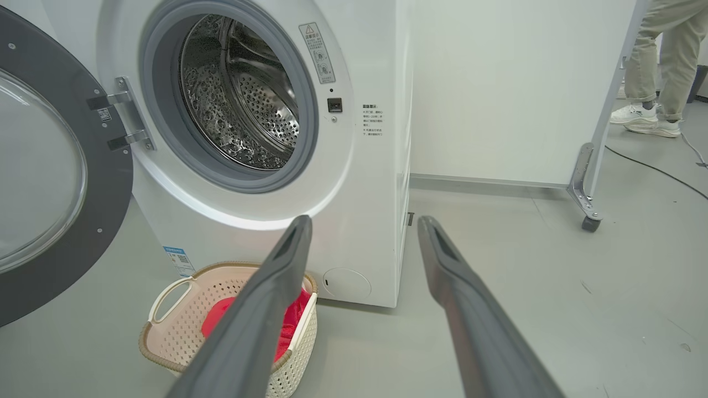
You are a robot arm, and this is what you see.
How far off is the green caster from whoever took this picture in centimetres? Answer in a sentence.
This photo doesn't show any green caster.

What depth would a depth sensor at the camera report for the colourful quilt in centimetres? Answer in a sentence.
I can't spot any colourful quilt.

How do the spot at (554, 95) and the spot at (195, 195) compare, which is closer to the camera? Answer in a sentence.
Comparing how far the spot at (554, 95) and the spot at (195, 195) are from the camera, the nearer is the spot at (195, 195).

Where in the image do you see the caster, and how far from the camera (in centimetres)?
(590, 224), 79.5 cm

